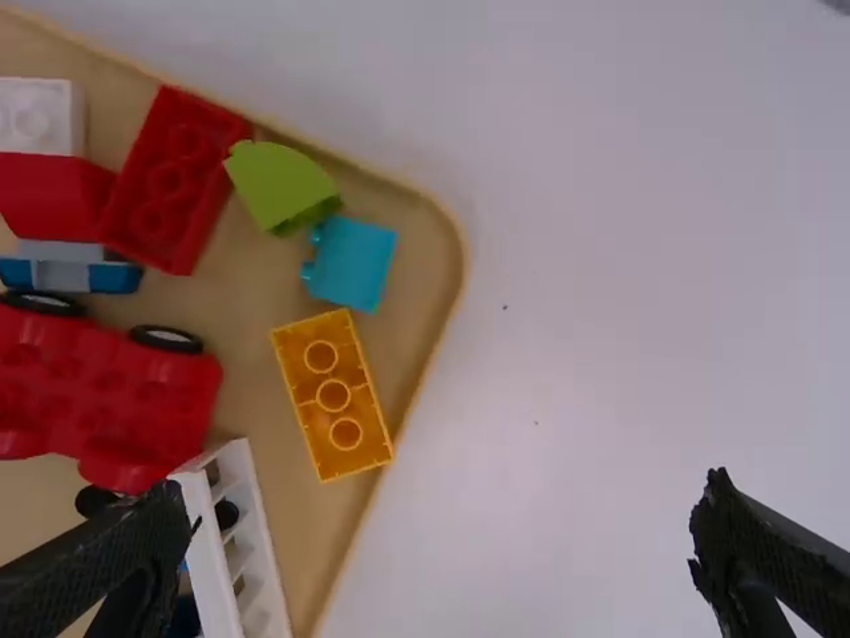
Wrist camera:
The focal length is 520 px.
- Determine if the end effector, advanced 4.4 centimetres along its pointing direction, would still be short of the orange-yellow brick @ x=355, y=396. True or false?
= true
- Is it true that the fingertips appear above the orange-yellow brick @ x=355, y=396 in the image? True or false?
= false
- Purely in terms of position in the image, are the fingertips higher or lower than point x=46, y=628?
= higher
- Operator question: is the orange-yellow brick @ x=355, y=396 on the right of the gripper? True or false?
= false
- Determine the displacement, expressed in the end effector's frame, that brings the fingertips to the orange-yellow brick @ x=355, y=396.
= 3.3 centimetres to the left / 4.6 centimetres down / 10.5 centimetres forward
